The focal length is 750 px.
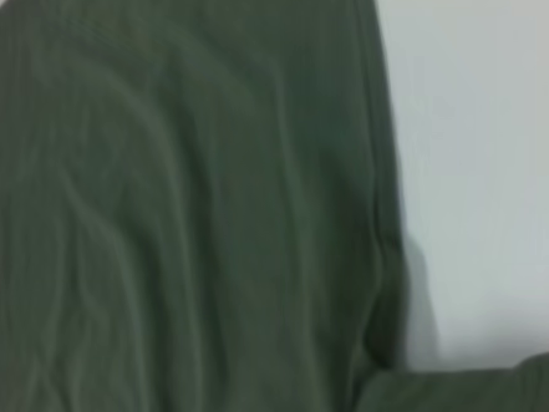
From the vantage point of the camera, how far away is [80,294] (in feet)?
1.580

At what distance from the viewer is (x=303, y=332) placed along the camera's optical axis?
1.132 feet

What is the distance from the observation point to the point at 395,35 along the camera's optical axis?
36.0 centimetres

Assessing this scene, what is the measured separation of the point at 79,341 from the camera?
46.9cm

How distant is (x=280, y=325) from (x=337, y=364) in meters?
0.039

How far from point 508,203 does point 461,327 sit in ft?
0.172

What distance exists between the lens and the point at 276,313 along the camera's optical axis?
35.8cm

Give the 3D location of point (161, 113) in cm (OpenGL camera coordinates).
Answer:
(-7.1, 5.8, -47.6)

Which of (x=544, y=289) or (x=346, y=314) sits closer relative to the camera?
(x=544, y=289)

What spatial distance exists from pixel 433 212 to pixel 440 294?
0.117 feet

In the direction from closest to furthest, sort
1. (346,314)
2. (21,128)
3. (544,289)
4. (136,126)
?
(544,289), (346,314), (136,126), (21,128)

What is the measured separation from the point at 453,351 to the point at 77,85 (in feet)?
1.221

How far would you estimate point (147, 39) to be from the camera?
515 mm

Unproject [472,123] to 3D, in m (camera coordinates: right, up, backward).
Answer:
(0.083, 0.034, -0.317)

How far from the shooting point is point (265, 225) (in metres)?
0.379

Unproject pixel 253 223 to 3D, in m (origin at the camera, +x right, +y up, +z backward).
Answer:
(-0.011, -0.009, -0.387)

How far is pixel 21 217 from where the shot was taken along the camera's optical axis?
0.562 meters

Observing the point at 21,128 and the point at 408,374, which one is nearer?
the point at 408,374

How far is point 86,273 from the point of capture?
483 mm

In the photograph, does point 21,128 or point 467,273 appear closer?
point 467,273

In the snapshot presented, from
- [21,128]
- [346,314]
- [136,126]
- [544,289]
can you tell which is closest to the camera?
[544,289]

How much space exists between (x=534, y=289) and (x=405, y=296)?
5.6 cm

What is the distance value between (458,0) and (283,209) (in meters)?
0.125
